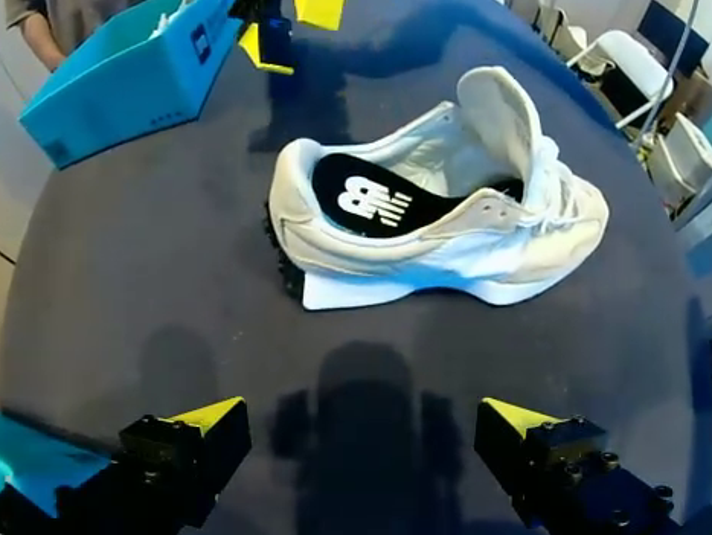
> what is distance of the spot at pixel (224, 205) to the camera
The spot at pixel (224, 205) appears at a camera distance of 11.7 in.
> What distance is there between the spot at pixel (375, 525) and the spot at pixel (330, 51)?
The segment joining the spot at pixel (375, 525) and the spot at pixel (330, 51) has a length of 23.1 in.
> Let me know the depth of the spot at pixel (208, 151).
The distance between the lens and the spot at pixel (208, 151) is 13.1 in.
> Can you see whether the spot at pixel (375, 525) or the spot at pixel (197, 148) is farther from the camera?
Between the spot at pixel (375, 525) and the spot at pixel (197, 148), the object deeper in the scene is the spot at pixel (197, 148).
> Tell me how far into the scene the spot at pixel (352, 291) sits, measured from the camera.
Seen from the camera, the spot at pixel (352, 291) lies at a depth of 9.2 in.
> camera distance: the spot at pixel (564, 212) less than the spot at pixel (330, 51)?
Yes
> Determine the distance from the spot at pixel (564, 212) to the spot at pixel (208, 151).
Measured in 3D, the distance from the spot at pixel (564, 212) to the spot at pixel (208, 151) is 14.3 in.
